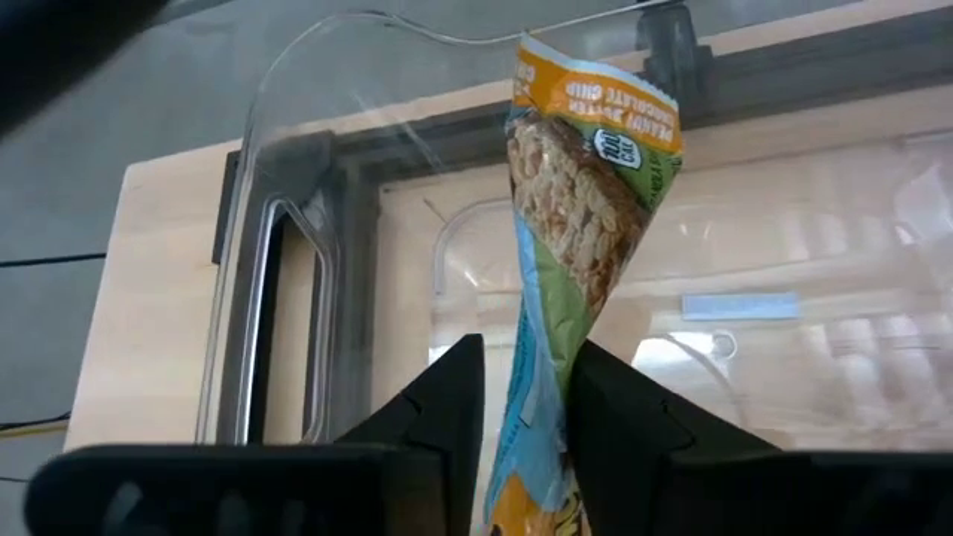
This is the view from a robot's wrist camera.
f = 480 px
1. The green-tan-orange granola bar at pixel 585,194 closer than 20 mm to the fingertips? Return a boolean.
false
